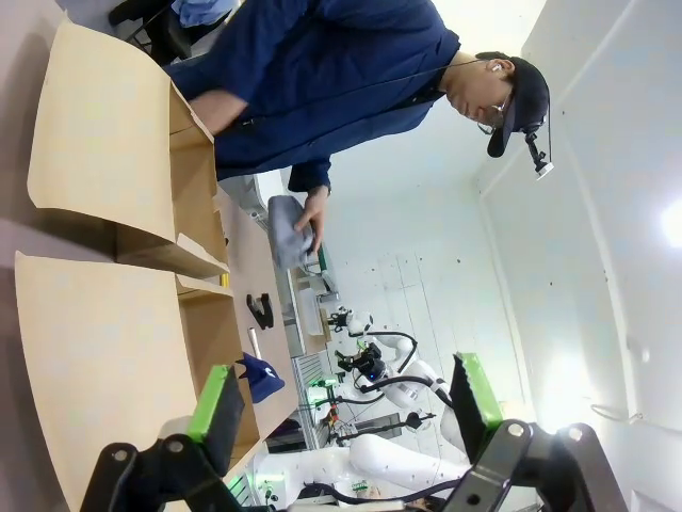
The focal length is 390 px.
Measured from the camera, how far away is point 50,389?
197 mm

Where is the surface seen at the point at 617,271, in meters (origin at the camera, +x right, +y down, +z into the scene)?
(1.559, 0.055, 1.792)

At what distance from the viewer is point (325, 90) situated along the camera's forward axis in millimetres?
732

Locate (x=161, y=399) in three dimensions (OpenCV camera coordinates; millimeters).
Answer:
(-161, 123, 307)

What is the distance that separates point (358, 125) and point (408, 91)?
0.136 meters

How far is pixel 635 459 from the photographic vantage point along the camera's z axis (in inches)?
61.33

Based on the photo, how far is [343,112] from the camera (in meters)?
0.780

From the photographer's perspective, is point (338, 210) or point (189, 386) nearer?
point (189, 386)

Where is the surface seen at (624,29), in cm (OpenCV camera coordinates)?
(141.8, -115.8, 129.0)

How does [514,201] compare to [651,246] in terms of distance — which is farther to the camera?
[514,201]

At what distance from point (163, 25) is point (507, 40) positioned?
2.219 meters

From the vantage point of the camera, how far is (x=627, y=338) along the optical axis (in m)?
1.724

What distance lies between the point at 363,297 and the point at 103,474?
357.6 cm

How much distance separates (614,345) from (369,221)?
2514 millimetres

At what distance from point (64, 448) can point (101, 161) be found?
0.245 m

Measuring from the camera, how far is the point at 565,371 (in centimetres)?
240.4

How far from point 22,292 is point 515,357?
3703mm

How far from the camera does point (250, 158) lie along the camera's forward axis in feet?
2.783

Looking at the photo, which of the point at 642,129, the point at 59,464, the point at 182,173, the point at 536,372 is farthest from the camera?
the point at 536,372

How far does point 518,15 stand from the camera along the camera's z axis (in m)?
2.025

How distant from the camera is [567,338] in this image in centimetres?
237.4

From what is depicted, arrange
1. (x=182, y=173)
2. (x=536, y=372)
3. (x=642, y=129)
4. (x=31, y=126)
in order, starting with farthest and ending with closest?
(x=536, y=372)
(x=642, y=129)
(x=182, y=173)
(x=31, y=126)
